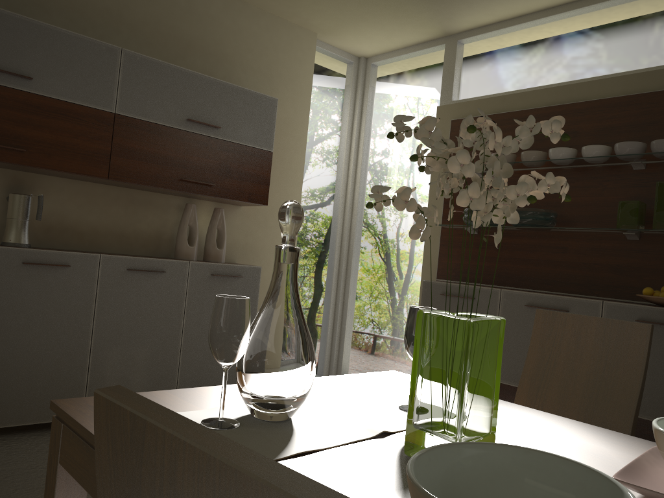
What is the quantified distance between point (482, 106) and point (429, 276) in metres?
1.32

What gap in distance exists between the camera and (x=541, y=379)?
5.92ft

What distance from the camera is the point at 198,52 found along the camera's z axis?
13.5 ft

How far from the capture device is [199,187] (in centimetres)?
379

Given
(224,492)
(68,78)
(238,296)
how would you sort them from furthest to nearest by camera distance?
(68,78) → (238,296) → (224,492)

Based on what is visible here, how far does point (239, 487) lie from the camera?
0.25 m

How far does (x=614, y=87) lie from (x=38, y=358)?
3719mm

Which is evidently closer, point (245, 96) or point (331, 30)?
point (245, 96)

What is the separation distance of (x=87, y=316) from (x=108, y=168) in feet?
2.86

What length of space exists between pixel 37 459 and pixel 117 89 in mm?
2063

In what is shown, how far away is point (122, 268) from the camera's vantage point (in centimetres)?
347

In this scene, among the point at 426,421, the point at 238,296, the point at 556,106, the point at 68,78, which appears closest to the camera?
the point at 426,421

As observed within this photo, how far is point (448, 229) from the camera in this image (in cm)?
429

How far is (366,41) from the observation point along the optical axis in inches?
193

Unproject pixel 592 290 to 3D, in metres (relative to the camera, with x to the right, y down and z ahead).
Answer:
(1.57, 0.25, 3.47)

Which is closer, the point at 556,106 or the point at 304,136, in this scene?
the point at 556,106

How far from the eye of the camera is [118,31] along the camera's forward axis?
3.72 metres

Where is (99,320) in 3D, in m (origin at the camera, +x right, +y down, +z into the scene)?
(-1.37, 0.42, 3.39)

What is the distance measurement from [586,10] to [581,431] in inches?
135

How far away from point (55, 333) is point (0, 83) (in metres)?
1.37

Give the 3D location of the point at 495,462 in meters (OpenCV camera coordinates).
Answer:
(0.20, 0.27, 0.71)

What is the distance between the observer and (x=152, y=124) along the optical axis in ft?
11.6
